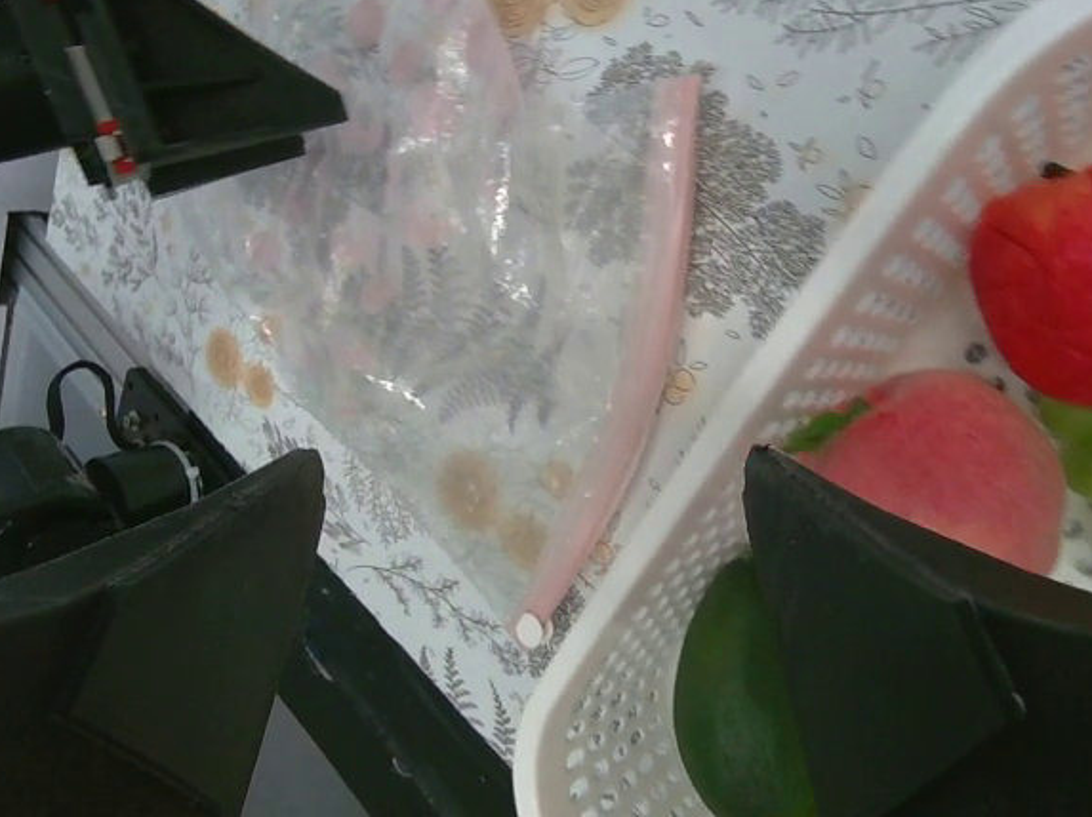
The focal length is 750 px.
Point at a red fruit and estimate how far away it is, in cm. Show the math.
Position in the image: (1062, 244)
Edges: (1059, 179), (1059, 398)
Span in pixels = 398 − 179 = 219 px
Real span ≈ 5.6 cm
Depth = focal length × real span ÷ span in pixels = 750 × 5.6 ÷ 219 = 19.2 cm
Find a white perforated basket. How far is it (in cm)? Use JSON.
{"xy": [1058, 88], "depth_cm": 17.3}
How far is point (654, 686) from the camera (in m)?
0.31
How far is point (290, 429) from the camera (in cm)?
46.1
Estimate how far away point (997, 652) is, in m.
0.07
